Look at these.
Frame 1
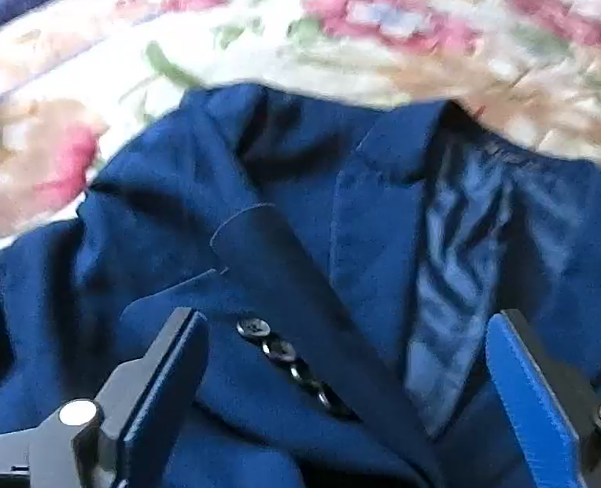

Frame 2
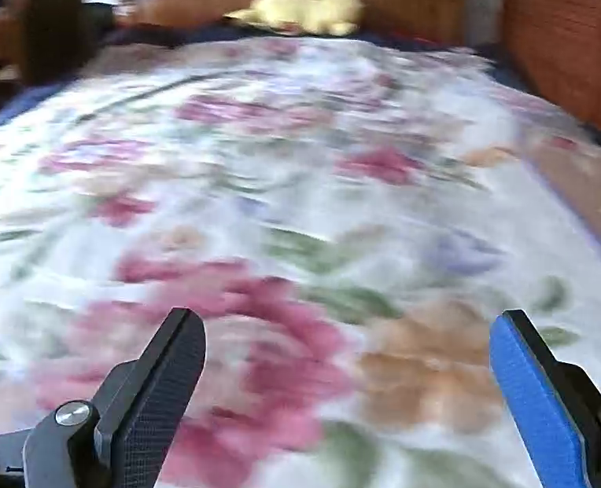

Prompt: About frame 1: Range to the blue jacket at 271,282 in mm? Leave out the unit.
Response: 192

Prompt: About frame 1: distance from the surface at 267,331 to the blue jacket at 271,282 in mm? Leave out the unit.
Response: 19

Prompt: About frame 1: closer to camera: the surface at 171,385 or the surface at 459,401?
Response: surface at 171,385

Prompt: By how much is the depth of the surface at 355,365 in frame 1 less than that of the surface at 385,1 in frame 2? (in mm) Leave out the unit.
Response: 1502

